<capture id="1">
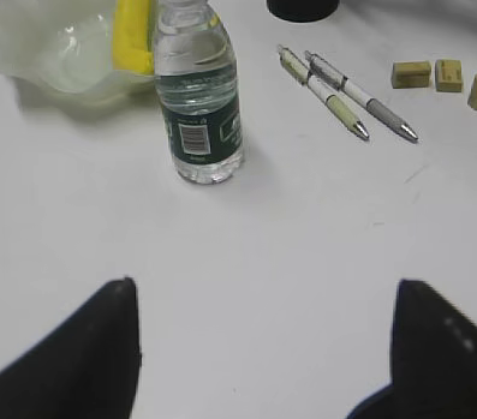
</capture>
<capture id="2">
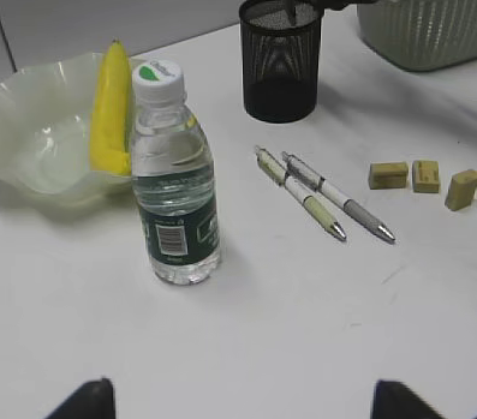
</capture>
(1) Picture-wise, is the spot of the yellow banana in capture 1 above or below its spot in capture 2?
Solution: above
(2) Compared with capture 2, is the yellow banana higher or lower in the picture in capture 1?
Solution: higher
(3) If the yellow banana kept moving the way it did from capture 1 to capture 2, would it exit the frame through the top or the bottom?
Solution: the bottom
